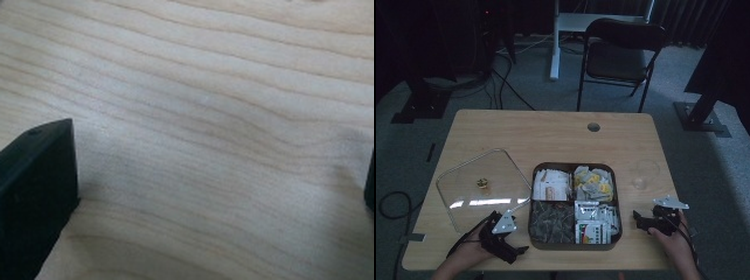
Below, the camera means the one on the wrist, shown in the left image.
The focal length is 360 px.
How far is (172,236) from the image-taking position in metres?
0.10

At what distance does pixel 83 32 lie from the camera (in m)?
0.13

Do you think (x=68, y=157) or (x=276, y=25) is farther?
(x=276, y=25)

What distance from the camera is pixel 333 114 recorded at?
0.11 meters

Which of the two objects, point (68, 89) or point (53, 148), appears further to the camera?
point (68, 89)

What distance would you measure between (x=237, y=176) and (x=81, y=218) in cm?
4.5

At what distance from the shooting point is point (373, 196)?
0.10 m

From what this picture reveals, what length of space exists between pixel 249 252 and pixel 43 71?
0.09m

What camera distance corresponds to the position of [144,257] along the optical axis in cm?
9.4

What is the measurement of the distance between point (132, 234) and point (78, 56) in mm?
64

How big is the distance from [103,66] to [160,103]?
0.03m

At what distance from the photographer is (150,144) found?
10.8 cm

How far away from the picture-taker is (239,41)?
0.12m

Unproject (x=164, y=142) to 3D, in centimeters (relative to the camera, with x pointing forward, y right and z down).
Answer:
(10.8, -0.7, 0.1)

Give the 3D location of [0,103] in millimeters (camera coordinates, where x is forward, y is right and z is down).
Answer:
(114, -60, -12)

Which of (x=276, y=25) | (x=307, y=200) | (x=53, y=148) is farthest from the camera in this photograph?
(x=276, y=25)

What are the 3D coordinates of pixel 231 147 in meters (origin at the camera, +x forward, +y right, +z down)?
(0.107, 0.013, 0.002)

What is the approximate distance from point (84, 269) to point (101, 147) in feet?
0.11

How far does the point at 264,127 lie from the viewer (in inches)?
4.32

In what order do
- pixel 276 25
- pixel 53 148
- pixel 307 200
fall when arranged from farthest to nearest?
pixel 276 25
pixel 307 200
pixel 53 148

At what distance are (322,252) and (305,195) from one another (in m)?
0.02

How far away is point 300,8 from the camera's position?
130mm

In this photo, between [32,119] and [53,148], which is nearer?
[53,148]
